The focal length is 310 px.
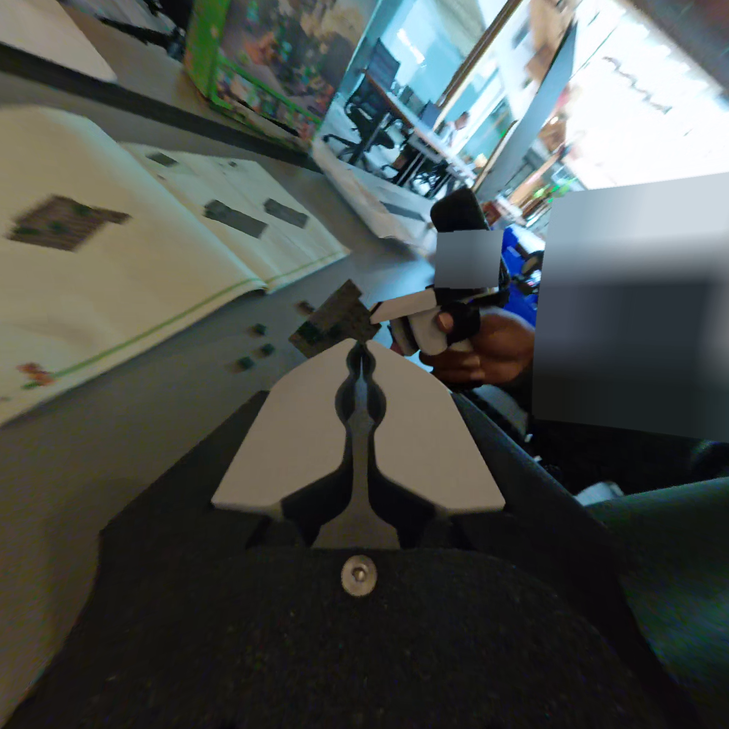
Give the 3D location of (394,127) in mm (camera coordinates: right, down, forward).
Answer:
(404, -3176, 4097)

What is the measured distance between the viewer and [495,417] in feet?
1.258

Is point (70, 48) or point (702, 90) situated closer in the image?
point (70, 48)

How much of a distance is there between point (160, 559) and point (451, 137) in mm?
6220

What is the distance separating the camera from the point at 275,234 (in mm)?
342

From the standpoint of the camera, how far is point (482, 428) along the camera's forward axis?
83 mm

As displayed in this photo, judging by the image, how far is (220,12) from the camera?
37.9 cm

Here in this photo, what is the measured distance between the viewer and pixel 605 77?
168.42 inches

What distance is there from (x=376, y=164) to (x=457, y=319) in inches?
197.21

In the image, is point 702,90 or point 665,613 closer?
point 665,613

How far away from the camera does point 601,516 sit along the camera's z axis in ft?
0.846

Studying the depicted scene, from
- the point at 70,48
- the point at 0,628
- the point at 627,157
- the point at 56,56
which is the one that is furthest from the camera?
the point at 627,157

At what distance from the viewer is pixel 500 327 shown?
0.978ft

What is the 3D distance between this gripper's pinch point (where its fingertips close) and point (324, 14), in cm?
56.1

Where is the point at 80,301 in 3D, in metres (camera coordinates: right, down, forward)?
(-0.159, -0.035, 0.171)

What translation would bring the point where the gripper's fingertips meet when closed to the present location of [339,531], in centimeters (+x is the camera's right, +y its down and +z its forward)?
(-1.5, 11.5, 5.1)

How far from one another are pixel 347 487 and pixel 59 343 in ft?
0.575

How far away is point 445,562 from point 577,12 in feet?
22.621

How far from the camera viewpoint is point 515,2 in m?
3.851

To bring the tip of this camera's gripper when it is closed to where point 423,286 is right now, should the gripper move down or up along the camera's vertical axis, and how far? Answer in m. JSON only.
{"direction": "up", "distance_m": 0.134}

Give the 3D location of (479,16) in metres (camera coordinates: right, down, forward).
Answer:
(1.653, -5.003, 4.402)

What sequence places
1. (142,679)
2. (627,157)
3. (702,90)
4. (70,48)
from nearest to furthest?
1. (142,679)
2. (70,48)
3. (702,90)
4. (627,157)

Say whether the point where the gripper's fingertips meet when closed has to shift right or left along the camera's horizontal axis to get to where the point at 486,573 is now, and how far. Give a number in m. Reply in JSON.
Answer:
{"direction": "right", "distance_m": 0.021}

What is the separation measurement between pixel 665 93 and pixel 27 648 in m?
6.556

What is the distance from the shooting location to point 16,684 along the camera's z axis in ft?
0.323

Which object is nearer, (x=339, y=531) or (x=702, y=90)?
(x=339, y=531)

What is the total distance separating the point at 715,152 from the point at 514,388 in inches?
245.20
